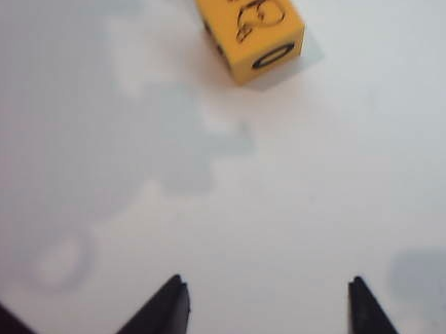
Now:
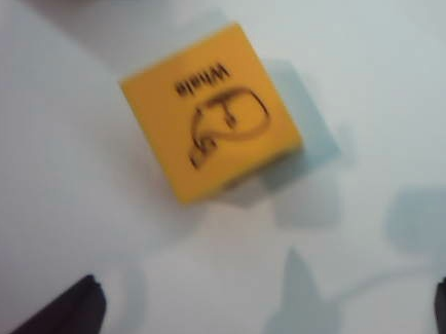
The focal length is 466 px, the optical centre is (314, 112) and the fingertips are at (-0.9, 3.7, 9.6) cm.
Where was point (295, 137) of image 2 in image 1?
[300, 27]
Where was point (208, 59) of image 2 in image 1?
out of view
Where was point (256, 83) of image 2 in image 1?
out of view
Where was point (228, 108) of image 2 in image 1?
[260, 8]
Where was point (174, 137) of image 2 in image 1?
[226, 24]
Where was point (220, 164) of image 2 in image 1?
[254, 41]
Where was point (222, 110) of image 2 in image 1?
[256, 9]
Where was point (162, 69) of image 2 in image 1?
out of view
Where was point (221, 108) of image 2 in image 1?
[255, 8]
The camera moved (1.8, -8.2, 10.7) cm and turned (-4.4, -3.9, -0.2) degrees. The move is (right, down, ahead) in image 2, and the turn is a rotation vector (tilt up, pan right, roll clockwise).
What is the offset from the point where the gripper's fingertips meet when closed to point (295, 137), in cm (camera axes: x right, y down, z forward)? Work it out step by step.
Match in image 1: (300, 27)
Lens distortion: small
Corrected for the turn = (300, 27) rotated by (4.4, 3.9, 0.2) degrees = (332, -11)
Shift in y = -11 - 137 = -148 px
Pixels from centre = -11 - 112 = -123 px
Depth = (focal length × move down - pixels from centre × move ahead) / shift = (466 × (-8.2) - (-123) × 10.7) / (-148) = (-3821.2 - (-1316.1)) / (-148) = -2505.1 / (-148) = 16.9 cm
Right of the camera = (x - centre x) × depth / focal length = (295 - 314) × 16.9 / 466 = -0.7 cm
Down from the camera = (y - centre y) × depth / focal length = (137 - 112) × 16.9 / 466 = 0.9 cm
From the fingertips = (right, down, depth) - fingertips = (-0.7, 0.9, 16.9) - (-0.9, 3.7, 9.6) = (0.2, -2.8, 7.3) cm
Between the fingers? no
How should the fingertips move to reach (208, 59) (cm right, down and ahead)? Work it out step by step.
Match in image 1: out of view, so can't triangulate
Depth ≈ 17.4 cm
Right of the camera = (x - centre x) × depth / focal length = (208 - 314) × 17.4 / 466 = -4.0 cm
Down from the camera = (y - centre y) × depth / focal length = (59 - 112) × 17.4 / 466 = -2.0 cm
From the fingertips = (right, down, depth) - fingertips = (-4.0, -2.0, 17.4) - (-0.9, 3.7, 9.6) = (-3.1, -5.7, 7.8) cm
Between the fingers? no
